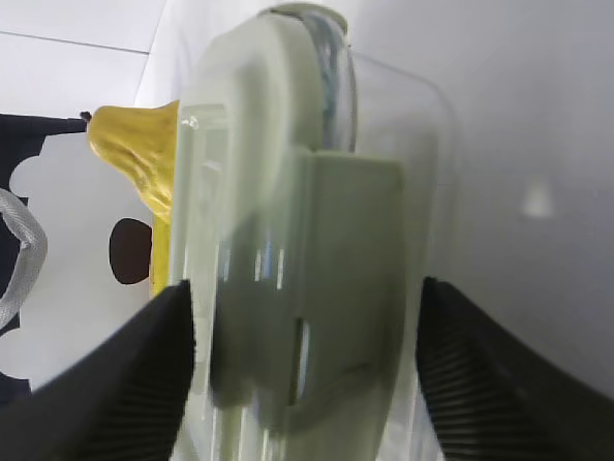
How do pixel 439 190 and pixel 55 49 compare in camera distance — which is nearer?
pixel 439 190

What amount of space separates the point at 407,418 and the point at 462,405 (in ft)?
0.23

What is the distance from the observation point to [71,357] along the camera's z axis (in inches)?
15.48

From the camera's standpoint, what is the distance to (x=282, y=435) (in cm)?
10.1

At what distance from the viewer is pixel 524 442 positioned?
68mm

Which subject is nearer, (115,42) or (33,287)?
(33,287)

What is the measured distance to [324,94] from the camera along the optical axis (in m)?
0.10

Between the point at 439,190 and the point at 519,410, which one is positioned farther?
the point at 439,190

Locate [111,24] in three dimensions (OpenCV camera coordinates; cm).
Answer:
(-26.1, -27.5, 66.8)

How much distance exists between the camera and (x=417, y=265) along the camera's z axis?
0.15 meters

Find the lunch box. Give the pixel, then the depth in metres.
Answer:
(306, 236), 0.095 metres

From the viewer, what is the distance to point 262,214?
4.02 inches

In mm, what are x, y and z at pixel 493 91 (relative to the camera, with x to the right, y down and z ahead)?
(47, -35, 127)

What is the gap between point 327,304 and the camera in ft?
0.33

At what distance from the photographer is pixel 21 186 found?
41.9 cm

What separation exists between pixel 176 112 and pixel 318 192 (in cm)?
19.3

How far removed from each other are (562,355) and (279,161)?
72 mm

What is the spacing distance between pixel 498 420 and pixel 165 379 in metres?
0.06
